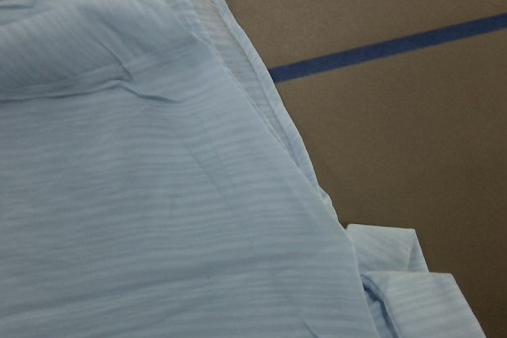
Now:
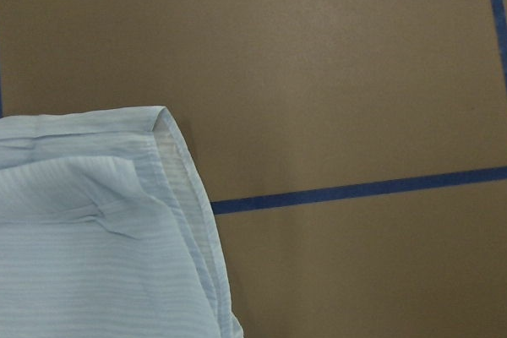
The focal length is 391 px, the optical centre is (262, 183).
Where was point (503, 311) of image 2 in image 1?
out of view
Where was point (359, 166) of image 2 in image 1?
[393, 16]
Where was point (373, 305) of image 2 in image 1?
[441, 175]
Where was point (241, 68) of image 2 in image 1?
out of view
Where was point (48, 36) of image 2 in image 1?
out of view
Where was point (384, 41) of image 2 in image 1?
out of view
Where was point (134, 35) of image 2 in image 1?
out of view
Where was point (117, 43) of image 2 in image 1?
out of view
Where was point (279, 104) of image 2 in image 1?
out of view
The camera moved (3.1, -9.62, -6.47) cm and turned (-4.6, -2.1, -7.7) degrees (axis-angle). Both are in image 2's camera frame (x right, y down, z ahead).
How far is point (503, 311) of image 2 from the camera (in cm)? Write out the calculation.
In image 1: out of view, so can't triangulate
Estimated depth ≈ 28.4 cm
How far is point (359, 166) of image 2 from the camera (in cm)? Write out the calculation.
In image 1: (393, 16)
Lens distortion: small
With the camera's turn undone = (393, 16) rotated by (4.6, 2.1, 7.7) degrees = (439, -4)
Shift in y = -4 - 166 = -170 px
Pixels from centre = -4 - 183 = -187 px
Depth = (focal length * move down - pixels from centre * move ahead) / shift = (391 * (-9.62) - (-187) * (-6.47)) / (-170) = (-3761.42 - 1209.89) / (-170) = -4971.31 / (-170) = 29.2 cm
